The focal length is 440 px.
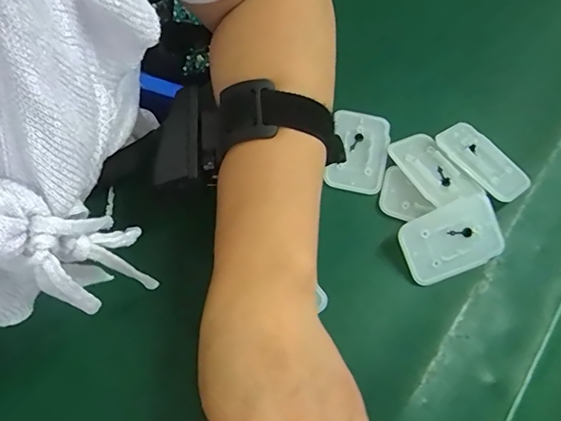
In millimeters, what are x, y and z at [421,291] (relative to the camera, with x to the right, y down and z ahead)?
(90, 52, 283)

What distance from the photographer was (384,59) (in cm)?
133.9

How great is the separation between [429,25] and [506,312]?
1000 millimetres

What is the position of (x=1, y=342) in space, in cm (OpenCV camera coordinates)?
(-17.2, 8.2, 27.3)

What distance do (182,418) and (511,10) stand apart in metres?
0.90

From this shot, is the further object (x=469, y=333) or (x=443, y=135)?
(x=443, y=135)

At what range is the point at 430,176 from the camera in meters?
0.31

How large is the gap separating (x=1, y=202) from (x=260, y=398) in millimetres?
125

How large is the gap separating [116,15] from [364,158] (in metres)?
0.20

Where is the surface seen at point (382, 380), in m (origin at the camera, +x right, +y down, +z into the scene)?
(0.060, 0.101, 0.262)

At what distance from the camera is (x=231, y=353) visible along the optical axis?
0.645 ft

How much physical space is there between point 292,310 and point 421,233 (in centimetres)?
11.7

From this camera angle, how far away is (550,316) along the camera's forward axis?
0.898ft

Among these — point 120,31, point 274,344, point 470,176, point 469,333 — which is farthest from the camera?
point 470,176

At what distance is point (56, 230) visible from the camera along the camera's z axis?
16.1 centimetres

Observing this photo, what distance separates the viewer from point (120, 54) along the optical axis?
0.19m

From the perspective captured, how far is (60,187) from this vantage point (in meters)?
0.16

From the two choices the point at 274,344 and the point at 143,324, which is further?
the point at 143,324

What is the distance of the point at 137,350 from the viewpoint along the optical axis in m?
0.28

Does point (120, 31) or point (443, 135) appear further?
point (443, 135)

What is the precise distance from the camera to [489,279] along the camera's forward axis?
0.29 m

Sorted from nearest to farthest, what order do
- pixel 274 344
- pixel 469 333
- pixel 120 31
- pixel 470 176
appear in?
pixel 120 31 → pixel 274 344 → pixel 469 333 → pixel 470 176

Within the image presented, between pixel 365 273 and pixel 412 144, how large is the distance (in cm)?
10.8
